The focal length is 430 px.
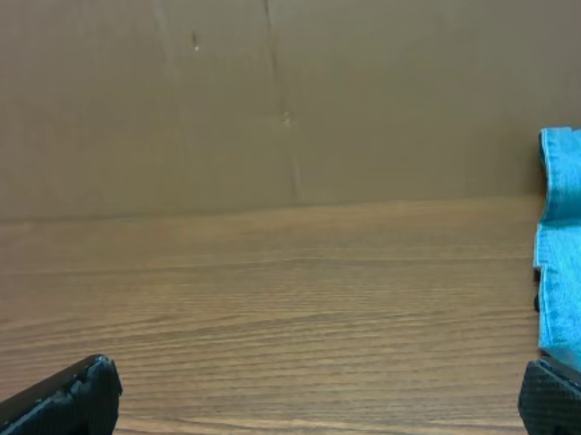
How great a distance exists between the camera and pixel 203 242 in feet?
1.914

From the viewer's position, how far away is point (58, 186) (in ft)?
2.305

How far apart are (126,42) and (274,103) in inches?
8.22

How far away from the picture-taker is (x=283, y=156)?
61.6 centimetres

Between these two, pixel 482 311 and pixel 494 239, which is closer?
pixel 482 311

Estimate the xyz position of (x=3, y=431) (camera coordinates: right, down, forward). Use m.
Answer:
(-0.041, 0.031, 0.065)

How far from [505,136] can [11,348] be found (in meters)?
0.609

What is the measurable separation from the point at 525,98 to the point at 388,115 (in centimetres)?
17.3

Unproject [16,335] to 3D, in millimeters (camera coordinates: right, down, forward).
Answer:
(-274, 119, 450)

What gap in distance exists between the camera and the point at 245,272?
496mm

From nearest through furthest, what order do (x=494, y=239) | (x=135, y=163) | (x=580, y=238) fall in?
(x=580, y=238)
(x=494, y=239)
(x=135, y=163)

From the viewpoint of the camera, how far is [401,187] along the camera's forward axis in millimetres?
606

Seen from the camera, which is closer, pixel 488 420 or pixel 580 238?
pixel 488 420

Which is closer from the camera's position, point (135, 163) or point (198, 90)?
point (198, 90)

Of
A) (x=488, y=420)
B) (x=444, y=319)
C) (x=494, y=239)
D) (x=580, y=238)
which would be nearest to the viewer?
(x=488, y=420)

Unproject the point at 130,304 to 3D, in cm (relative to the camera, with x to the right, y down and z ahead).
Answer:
(-16.9, 9.3, 47.1)

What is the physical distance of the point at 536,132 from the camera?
1.777ft

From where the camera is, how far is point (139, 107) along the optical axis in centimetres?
62.0

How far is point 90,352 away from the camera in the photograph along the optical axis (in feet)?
1.339

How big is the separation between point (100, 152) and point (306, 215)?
0.322 meters

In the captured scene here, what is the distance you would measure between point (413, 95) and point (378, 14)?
0.353 feet

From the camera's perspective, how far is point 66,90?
24.69 inches

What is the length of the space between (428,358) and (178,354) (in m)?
0.214
